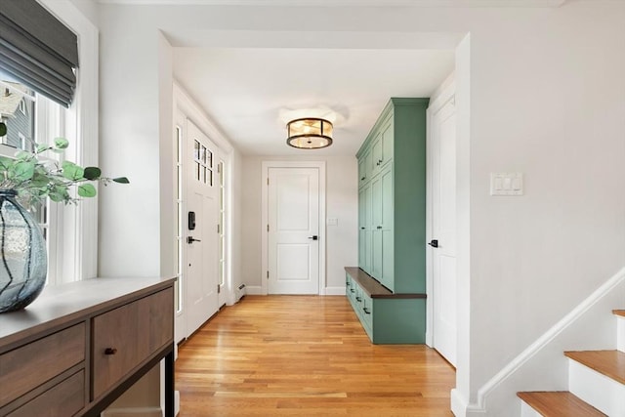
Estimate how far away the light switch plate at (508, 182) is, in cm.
173.0
